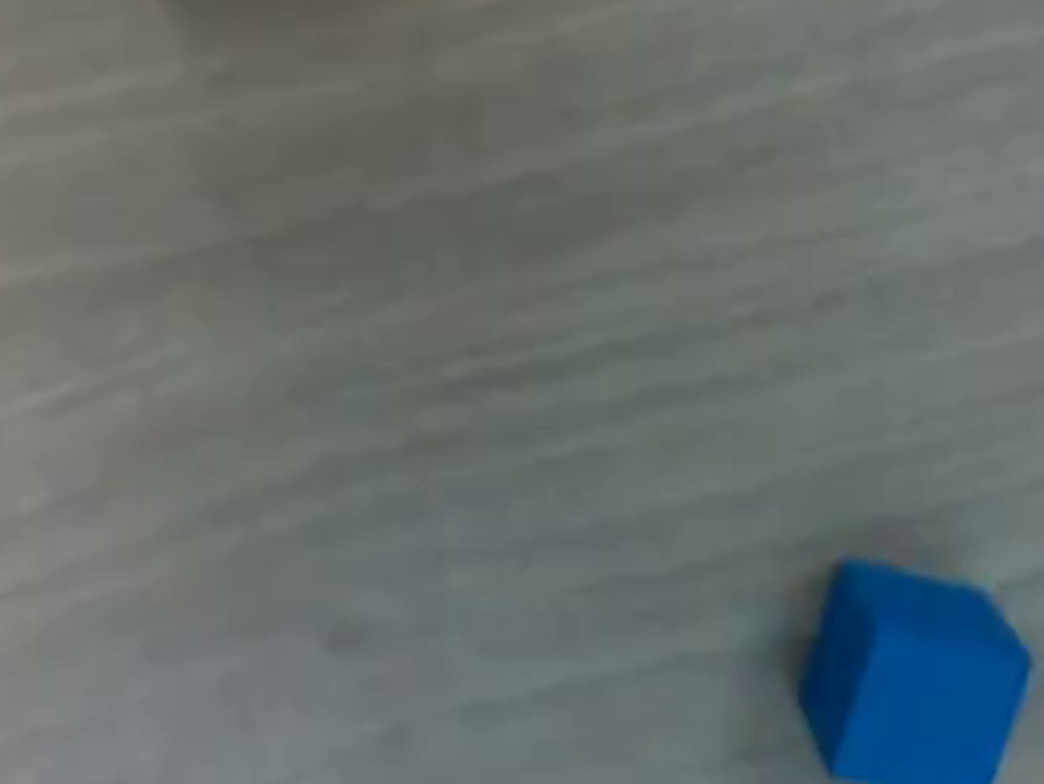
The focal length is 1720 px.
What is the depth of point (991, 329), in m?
0.27
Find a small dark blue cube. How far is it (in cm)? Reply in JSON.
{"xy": [920, 669], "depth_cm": 25.7}
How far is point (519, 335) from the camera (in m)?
0.26
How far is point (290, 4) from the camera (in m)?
0.24
